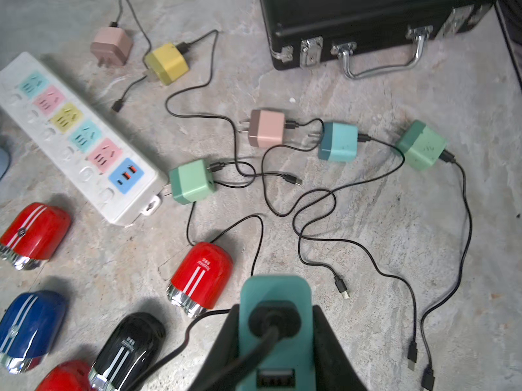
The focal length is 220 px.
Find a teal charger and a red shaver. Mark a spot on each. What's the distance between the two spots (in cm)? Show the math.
Teal charger: pixel (340, 141), depth ≈ 27.3 cm
Red shaver: pixel (200, 279), depth ≈ 23.3 cm
Gap across the image ≈ 21.5 cm
Depth gap = 27.3 - 23.3 = 4.0 cm
Total distance = √(gap across the image² + depth gap²) = √(21.5² + 4.0²) = 21.9 cm
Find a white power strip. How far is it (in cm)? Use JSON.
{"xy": [118, 180], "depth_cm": 26.9}
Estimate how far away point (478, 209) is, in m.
0.271
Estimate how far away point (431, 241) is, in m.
0.264
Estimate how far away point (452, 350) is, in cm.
23.6
